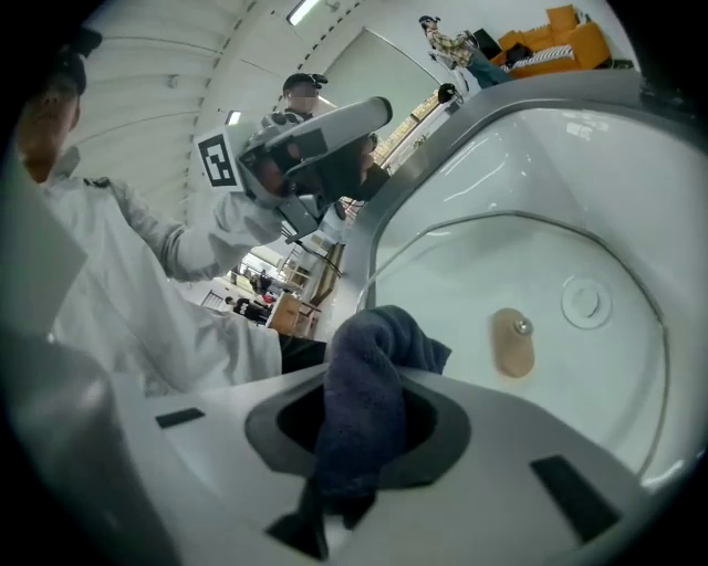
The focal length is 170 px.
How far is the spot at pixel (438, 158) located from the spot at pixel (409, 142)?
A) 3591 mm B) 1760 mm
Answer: A)
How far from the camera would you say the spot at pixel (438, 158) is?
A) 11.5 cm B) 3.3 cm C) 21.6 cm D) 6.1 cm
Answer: C)
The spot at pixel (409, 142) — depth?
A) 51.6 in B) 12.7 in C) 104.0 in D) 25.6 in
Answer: C)
